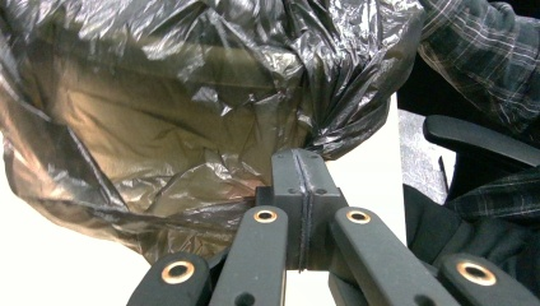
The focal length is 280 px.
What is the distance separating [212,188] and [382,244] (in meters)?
0.088

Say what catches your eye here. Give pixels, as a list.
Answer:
- bag (159, 96)

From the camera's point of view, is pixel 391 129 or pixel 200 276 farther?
pixel 391 129

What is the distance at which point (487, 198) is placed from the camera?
18.82 inches

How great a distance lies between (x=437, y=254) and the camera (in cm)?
42.7

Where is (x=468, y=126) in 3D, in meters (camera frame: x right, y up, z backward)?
(0.372, 0.049, -0.515)

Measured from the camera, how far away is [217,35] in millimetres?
110

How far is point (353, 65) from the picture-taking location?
0.398ft

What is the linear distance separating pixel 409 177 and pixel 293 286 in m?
1.366

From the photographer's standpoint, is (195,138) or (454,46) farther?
(454,46)

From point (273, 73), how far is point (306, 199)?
0.056 meters

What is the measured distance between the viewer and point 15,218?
0.244 meters

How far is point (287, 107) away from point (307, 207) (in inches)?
2.20

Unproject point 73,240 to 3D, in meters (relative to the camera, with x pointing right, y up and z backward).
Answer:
(-0.170, -0.075, -0.237)

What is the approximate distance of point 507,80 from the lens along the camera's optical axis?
0.346 m

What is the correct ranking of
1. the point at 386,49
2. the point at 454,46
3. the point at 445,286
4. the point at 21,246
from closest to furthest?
the point at 445,286, the point at 386,49, the point at 21,246, the point at 454,46

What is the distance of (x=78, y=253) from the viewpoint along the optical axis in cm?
23.0

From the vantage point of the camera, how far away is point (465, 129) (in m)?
0.507
